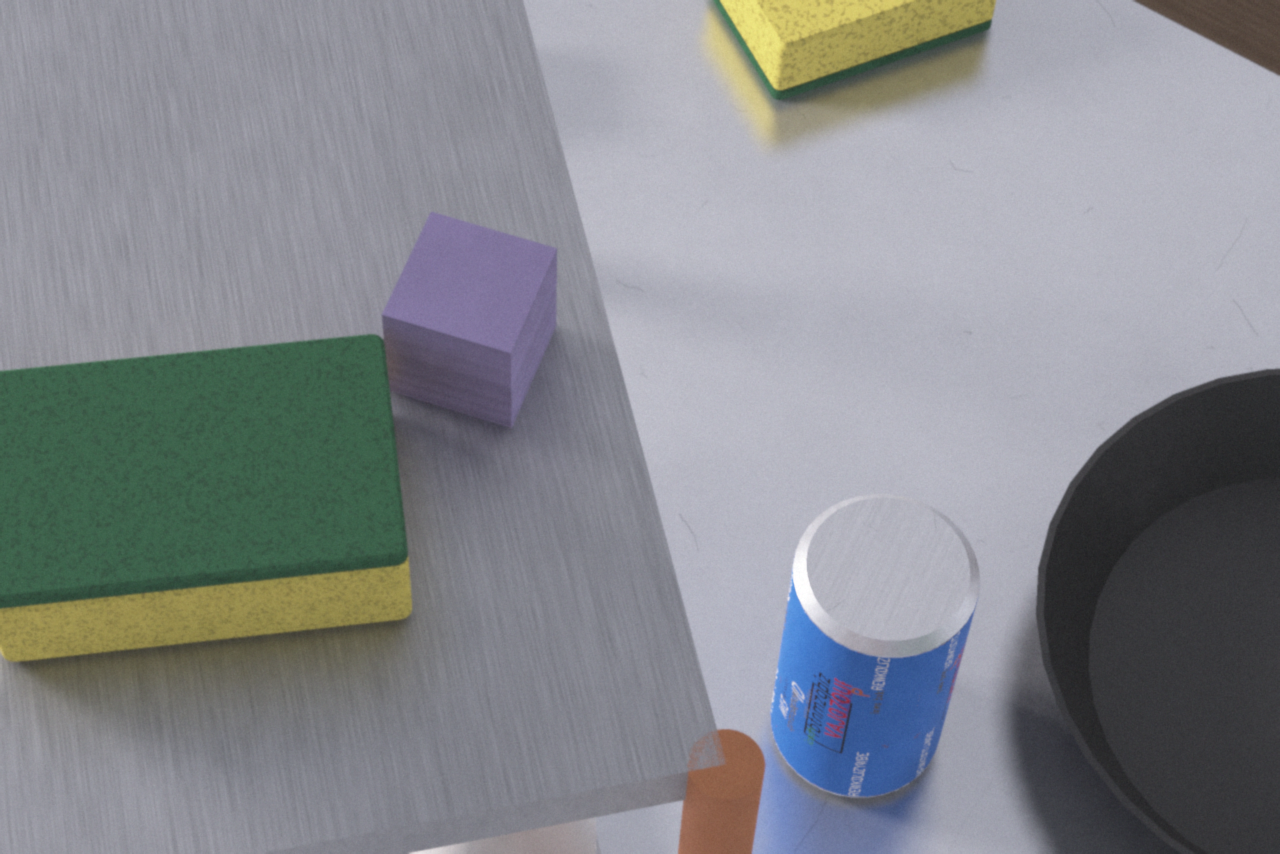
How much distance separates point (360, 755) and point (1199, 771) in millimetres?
470

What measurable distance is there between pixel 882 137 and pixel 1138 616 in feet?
0.852

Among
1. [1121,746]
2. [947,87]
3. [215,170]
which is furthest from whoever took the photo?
[947,87]

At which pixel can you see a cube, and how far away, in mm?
(470, 318), 732 mm

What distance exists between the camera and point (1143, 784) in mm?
1069

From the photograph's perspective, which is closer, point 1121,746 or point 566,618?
point 566,618

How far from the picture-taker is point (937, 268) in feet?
3.948

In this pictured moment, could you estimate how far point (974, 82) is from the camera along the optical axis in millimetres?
1260

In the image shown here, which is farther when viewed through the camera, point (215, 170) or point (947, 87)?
point (947, 87)

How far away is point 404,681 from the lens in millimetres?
714

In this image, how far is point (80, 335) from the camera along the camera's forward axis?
0.769m

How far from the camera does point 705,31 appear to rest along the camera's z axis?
4.172 feet

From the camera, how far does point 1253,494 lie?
1.141m

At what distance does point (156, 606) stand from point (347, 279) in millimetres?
126

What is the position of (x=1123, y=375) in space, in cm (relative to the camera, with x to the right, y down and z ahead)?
(20.4, -2.2, 117.6)

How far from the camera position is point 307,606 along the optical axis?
2.326 feet

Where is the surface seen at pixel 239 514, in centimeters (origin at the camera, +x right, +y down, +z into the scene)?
(-10.0, 2.2, 69.9)

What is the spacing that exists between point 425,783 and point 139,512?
99 millimetres
